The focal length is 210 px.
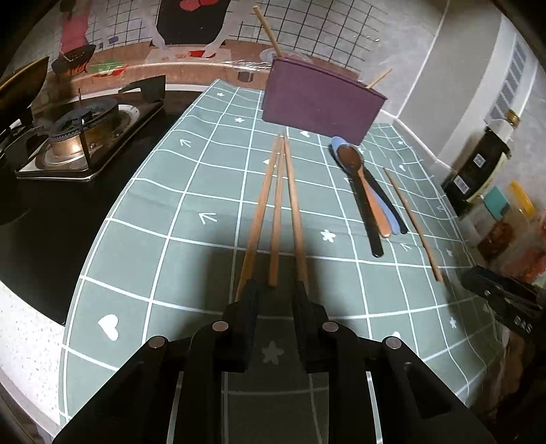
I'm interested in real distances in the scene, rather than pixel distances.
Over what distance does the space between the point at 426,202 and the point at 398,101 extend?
31.3cm

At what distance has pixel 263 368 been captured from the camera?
0.336ft

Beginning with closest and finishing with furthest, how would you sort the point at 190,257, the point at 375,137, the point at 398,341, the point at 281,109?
the point at 398,341, the point at 190,257, the point at 281,109, the point at 375,137

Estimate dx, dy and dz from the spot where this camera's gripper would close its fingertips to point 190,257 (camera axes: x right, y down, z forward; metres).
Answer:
(-0.056, -0.017, 0.004)

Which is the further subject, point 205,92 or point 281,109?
point 205,92

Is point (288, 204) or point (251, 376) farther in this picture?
point (288, 204)

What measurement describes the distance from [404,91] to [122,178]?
1.982ft

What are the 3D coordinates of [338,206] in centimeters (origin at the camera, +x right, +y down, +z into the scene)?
(6.6, -2.5, 20.7)

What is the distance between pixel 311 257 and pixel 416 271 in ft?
0.402

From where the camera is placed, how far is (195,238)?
0.144 m

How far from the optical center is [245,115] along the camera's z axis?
0.294 metres

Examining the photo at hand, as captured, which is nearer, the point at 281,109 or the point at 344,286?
the point at 344,286

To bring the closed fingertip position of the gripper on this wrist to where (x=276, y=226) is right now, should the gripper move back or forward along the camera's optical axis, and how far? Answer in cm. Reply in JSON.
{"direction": "forward", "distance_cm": 3.8}

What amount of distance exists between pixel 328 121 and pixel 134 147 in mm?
276

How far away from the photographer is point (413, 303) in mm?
154

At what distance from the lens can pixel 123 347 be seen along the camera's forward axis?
0.271 feet

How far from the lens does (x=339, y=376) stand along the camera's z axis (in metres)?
0.051

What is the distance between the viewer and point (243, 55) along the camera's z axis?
330 mm

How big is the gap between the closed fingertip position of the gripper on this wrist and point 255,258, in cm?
2.6

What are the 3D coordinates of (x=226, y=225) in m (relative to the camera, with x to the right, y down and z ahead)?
(-0.037, -0.004, 0.158)

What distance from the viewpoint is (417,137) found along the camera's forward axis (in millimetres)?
364

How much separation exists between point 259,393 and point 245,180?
0.175 meters

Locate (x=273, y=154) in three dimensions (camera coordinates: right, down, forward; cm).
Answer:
(-0.1, -9.1, 23.7)

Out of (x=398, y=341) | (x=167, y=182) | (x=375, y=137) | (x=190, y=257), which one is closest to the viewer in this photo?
(x=398, y=341)

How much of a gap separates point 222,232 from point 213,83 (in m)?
0.365

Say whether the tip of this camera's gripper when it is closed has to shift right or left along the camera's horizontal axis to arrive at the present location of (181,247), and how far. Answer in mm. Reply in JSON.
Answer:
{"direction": "left", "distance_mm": 65}

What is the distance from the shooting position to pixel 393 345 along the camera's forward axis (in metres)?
0.063
